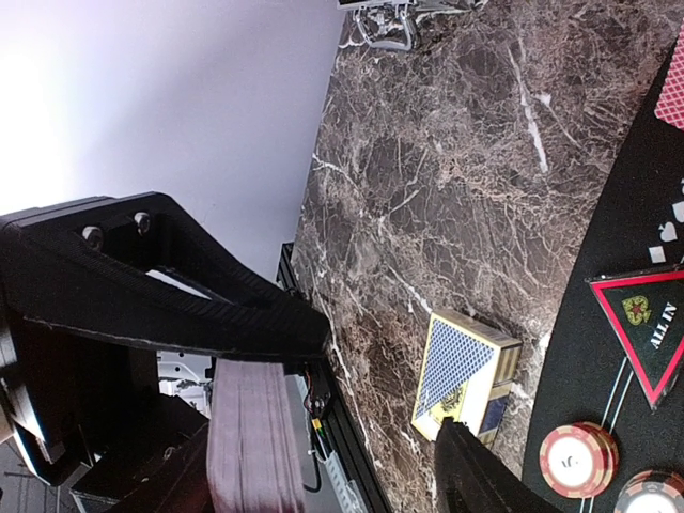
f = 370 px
For my depth test, please say which of the spot at <301, 286> and the spot at <632, 165> is the farther object.
Answer: the spot at <301, 286>
Can you see whether the spot at <592, 419> or the spot at <29, 189> is farther from the camera?
Answer: the spot at <29, 189>
Roughly how much farther back than the spot at <609, 95> is the spot at <275, 136>?
Answer: 40.5 cm
the depth at the spot at <376, 210>?
Answer: 34.8 cm
What is the Euclidean distance between the spot at <609, 95> and the spot at <301, 286>?
Answer: 48.1 cm
